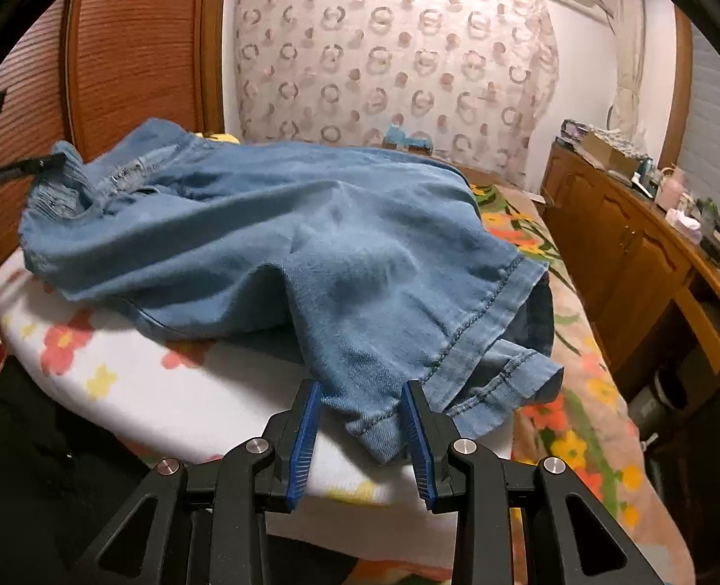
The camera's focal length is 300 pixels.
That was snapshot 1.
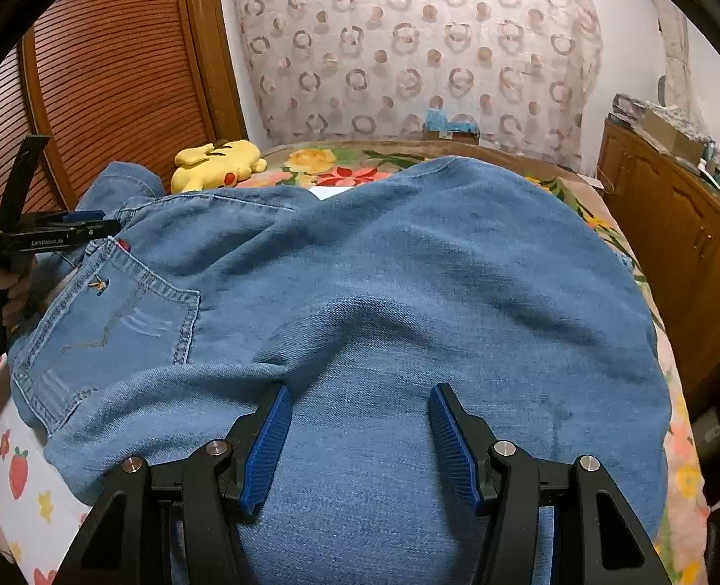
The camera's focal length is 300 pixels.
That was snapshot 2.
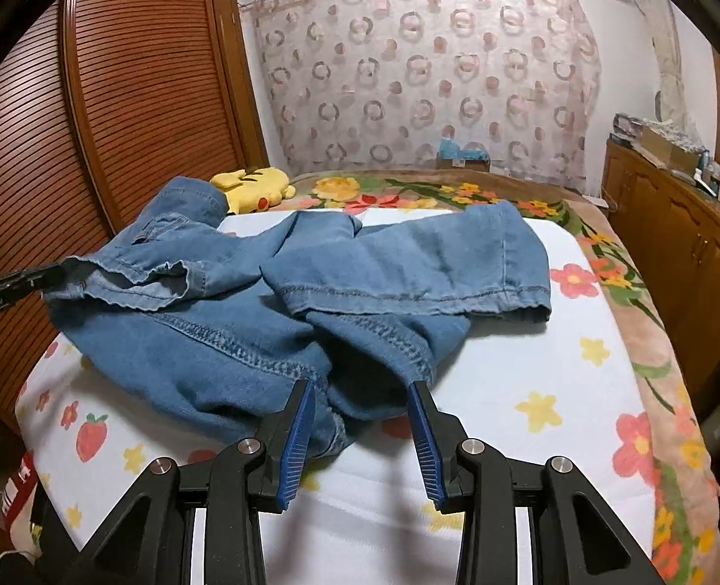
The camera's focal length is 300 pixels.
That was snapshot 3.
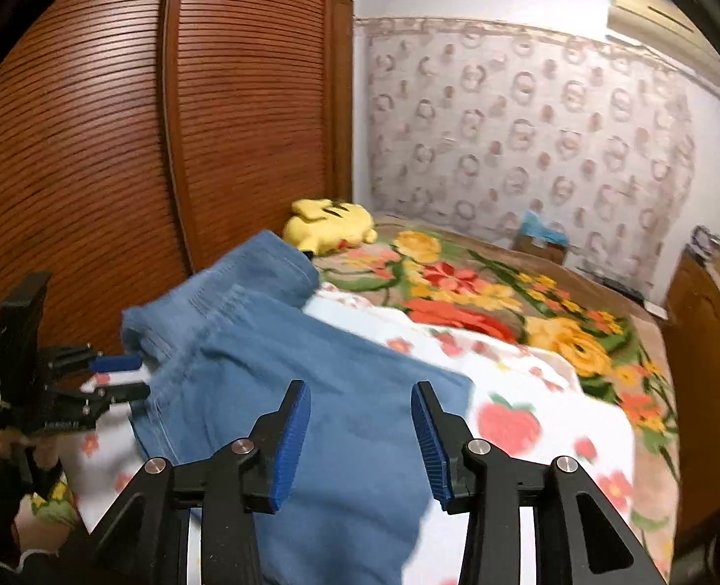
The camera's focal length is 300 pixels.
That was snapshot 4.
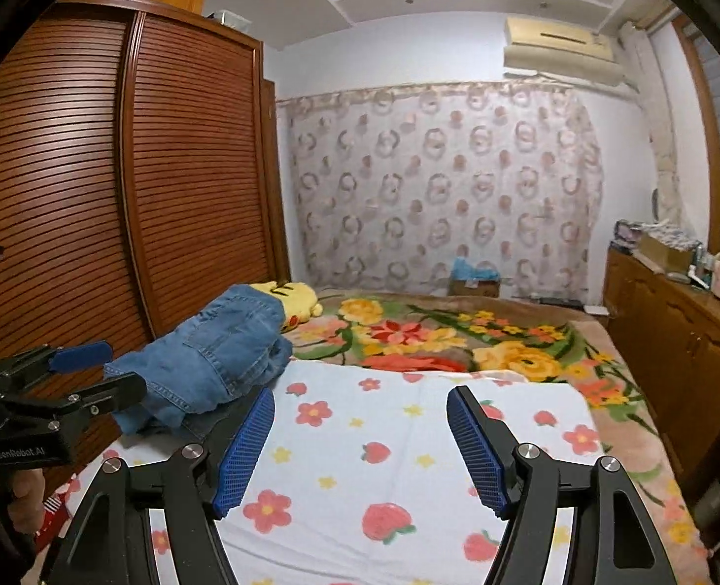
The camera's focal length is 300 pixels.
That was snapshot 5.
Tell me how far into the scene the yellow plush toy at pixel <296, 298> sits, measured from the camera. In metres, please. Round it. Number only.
1.0
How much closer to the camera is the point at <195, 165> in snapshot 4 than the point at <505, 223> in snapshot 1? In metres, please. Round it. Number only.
0.3
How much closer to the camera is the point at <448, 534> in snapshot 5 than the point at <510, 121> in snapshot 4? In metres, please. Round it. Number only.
1.3
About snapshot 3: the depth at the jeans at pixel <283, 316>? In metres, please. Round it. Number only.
0.2
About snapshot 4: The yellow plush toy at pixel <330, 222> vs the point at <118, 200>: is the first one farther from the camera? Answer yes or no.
Yes
